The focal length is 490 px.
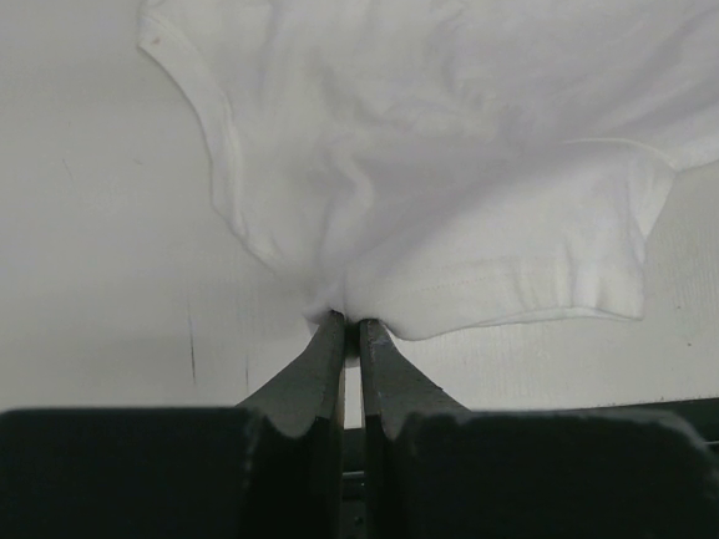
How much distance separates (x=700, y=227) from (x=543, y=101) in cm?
15.5

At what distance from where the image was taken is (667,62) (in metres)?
0.368

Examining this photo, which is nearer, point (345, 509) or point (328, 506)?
point (328, 506)

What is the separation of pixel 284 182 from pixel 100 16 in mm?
210

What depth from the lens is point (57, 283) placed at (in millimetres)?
386

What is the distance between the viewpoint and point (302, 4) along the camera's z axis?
38.5cm

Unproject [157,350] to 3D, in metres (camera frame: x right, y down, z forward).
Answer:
(-0.157, 0.063, 0.380)

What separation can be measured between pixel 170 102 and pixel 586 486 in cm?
42.3

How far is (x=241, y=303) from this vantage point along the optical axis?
380 mm

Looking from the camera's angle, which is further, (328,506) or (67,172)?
(67,172)

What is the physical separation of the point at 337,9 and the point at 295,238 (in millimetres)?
186

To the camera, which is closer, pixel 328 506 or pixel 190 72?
pixel 328 506

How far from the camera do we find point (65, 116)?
393 mm

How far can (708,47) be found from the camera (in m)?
0.366

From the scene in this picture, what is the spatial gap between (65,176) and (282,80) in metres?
0.192

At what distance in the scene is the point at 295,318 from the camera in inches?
14.82

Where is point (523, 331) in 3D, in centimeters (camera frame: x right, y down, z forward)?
(12.5, 4.7, 37.2)

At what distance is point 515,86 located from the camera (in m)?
0.382

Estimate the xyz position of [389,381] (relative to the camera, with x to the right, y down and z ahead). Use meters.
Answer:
(0.006, 0.021, 0.091)

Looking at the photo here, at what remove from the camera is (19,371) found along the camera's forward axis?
38.3 cm

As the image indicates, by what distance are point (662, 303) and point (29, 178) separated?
510 mm
